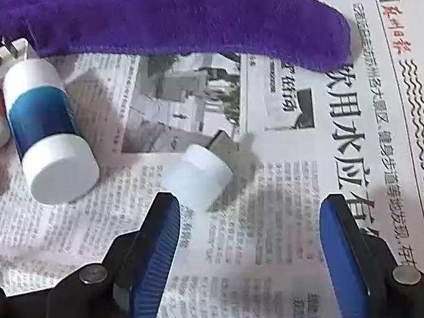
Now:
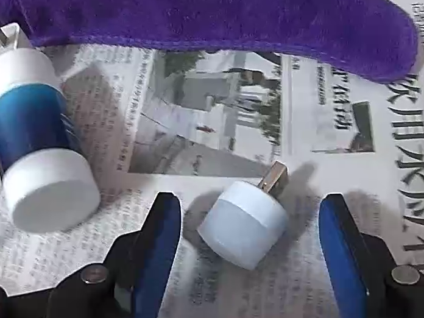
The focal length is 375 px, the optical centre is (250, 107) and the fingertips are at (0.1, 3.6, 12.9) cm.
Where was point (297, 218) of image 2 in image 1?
[250, 179]
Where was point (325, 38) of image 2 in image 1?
[275, 39]
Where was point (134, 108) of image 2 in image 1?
[124, 103]
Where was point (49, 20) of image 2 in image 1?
[51, 35]
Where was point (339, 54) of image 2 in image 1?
[286, 52]
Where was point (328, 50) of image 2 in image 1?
[278, 49]
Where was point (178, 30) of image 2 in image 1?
[158, 39]
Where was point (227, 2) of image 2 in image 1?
[195, 15]
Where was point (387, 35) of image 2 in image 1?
[323, 35]
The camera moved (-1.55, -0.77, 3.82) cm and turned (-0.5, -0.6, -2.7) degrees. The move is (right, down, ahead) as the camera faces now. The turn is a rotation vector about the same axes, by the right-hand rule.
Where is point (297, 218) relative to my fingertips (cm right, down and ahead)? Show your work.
In image 1: (250, 179)
Lens distortion: small
Without the rotation = (250, 179) rotated by (0.5, 0.6, 2.7) degrees = (251, 176)
Parallax in x = 251 - 297 = -46 px
Pixels from centre = 251 - 250 = 1 px
Depth = (focal length · move right - pixels from centre · move ahead) / parallax = (375 · (-1.55) - 1 · 3.82) / (-46) = (-581.25 - 3.82) / (-46) = -585.07 / (-46) = 12.7 cm
Right of the camera ≈ 1.7 cm
Down from the camera ≈ 3.9 cm
Offset = (right, down, depth) - fingertips = (1.7, 3.9, 12.7) - (0.1, 3.6, 12.9) = (1.6, 0.3, -0.2) cm
Is that point where the fingertips would close? yes
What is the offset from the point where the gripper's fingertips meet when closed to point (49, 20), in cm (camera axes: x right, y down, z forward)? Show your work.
In image 1: (51, 35)
Lens distortion: too large to triangulate
Depth by eye ≈ 16.9 cm
Right of the camera ≈ -10.3 cm
Down from the camera ≈ -4.5 cm
Offset = (right, down, depth) - fingertips = (-10.3, -4.5, 16.9) - (0.1, 3.6, 12.9) = (-10.4, -8.1, 4.0) cm
Is that point where the fingertips would close? no
